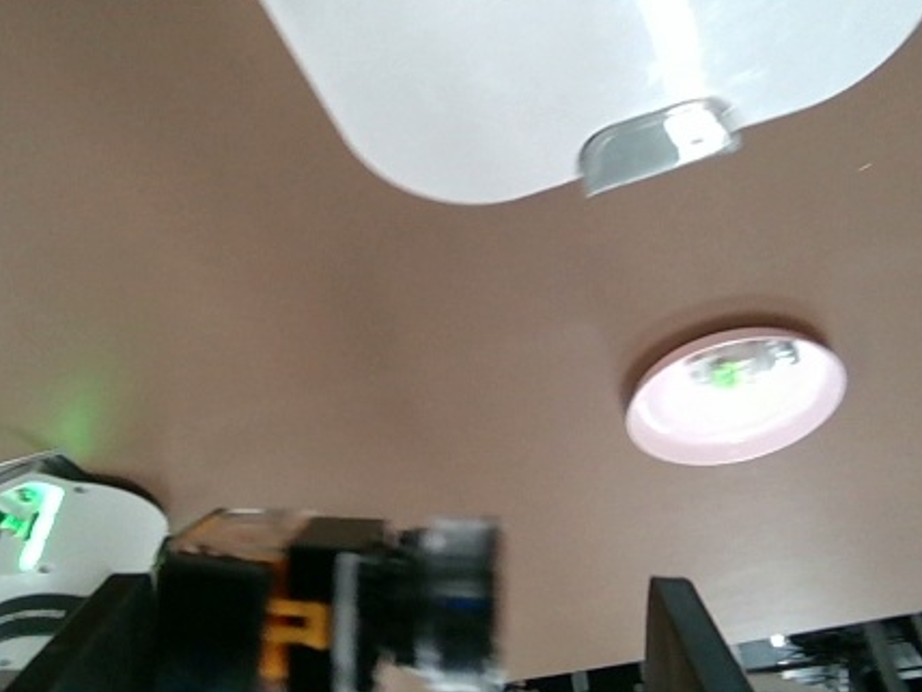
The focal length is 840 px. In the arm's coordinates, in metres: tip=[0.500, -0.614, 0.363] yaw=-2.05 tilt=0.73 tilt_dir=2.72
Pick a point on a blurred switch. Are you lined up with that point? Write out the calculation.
Blurred switch: at (382, 602)
Spot straight below the gripper: (400, 622)
Gap right in the image ≈ -0.003 m
Gap up in the image ≈ 0.006 m
Image right, in the arm's axes = (cos(yaw), sin(yaw)) = (cos(-2.05), sin(-2.05)) = (-0.461, -0.887)
Image up, in the arm's axes = (-sin(yaw), cos(yaw)) = (0.887, -0.461)
Move = gap right × image right + gap up × image up = -0.003 × (-0.461, -0.887) + 0.006 × (0.887, -0.461) = (0.007, 0.000) m
Target = tip + move = (0.500, -0.614) + (0.007, 0.000) = (0.507, -0.614) m
Distance to move = √(0.007² + 0.000²) = 0.007 m
Lined up (within 0.02 m)? 0.007 < 0.02, so yes
